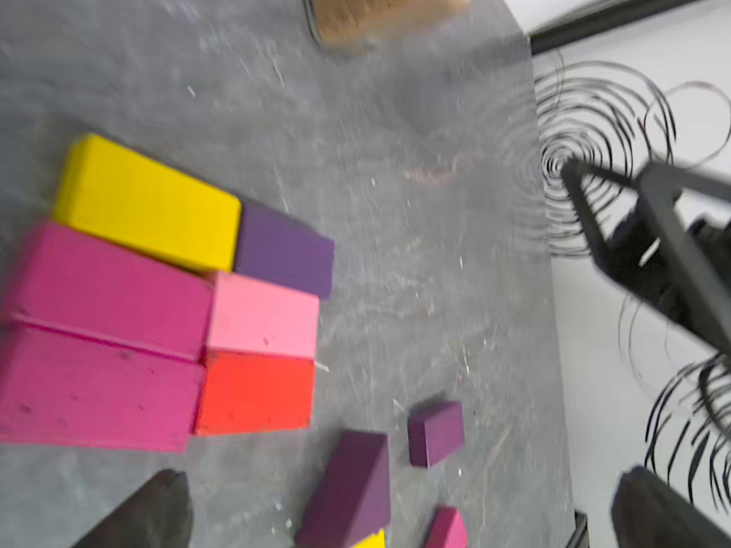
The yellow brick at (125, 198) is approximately 0.031 m in width.
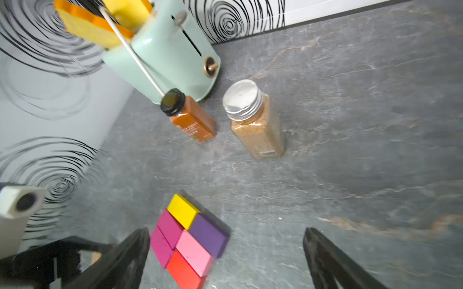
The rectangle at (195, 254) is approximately 0.031 m in width.
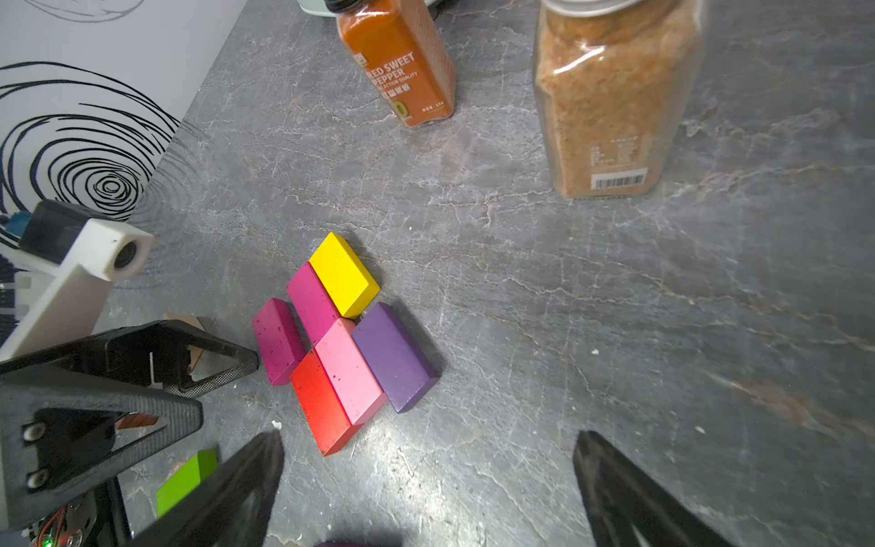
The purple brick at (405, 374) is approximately 0.033 m in width.
